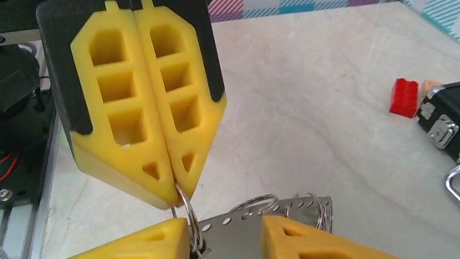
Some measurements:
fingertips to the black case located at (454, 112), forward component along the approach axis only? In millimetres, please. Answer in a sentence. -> Counting only the direction the gripper points, the black case is ahead of the jaw tips by 284 millimeters.
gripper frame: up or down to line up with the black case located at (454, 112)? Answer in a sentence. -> In gripper coordinates, the vertical direction toward the black case located at (454, 112) is down.
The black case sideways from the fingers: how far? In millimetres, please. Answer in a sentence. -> The side-to-side move that centers the gripper on the black case is 280 millimeters right.
